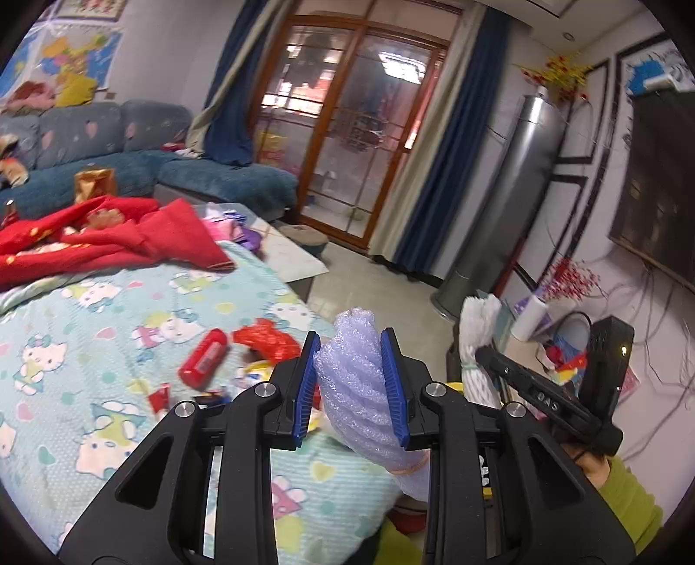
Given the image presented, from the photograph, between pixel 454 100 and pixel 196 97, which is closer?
pixel 454 100

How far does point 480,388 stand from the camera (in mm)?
227

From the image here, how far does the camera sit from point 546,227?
1.417 m

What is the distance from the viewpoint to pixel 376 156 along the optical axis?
2.261 meters

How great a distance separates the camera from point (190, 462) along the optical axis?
1.87 inches

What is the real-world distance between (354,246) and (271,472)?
228.1 centimetres

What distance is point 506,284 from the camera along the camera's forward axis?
5.802 ft

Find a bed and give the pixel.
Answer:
(108, 330)

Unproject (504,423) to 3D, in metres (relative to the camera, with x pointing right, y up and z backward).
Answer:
(0.046, -0.043, -0.059)

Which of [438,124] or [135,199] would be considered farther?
[438,124]

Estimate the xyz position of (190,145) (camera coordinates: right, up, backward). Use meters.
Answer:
(-1.435, 1.200, -1.925)

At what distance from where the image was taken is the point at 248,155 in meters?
2.154

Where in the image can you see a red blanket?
(108, 239)

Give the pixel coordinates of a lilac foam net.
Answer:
(361, 391)

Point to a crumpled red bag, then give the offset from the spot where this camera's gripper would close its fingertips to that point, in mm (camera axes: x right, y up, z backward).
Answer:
(264, 343), offset (-100, -46, -176)

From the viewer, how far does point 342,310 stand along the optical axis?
1.555m

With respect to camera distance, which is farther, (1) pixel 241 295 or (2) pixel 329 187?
(2) pixel 329 187

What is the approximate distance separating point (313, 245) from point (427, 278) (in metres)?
1.110

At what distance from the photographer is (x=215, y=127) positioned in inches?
76.96

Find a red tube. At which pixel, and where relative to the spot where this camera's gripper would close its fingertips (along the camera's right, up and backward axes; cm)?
(203, 364), offset (-17.9, -7.4, -15.6)

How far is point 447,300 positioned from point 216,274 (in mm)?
1730

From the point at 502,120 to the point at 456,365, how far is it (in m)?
1.895
